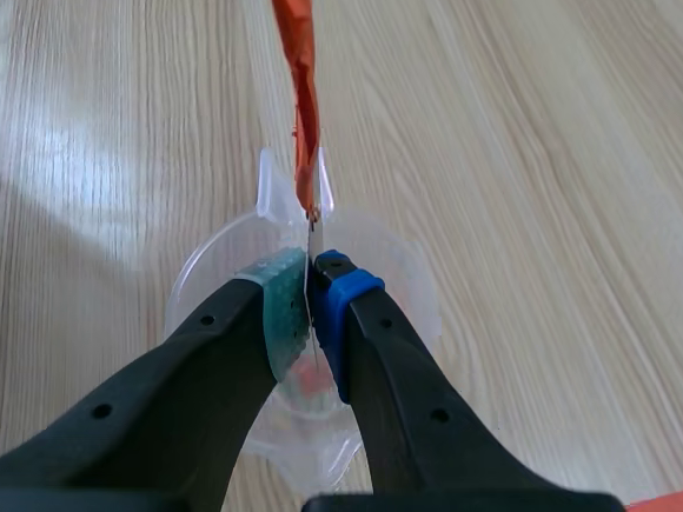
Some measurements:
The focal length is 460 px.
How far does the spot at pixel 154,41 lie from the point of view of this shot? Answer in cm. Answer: 34.3 cm
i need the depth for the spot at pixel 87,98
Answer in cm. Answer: 32.0 cm
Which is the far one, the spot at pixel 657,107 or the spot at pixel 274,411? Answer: the spot at pixel 657,107
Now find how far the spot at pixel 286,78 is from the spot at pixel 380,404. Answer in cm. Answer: 29.7 cm
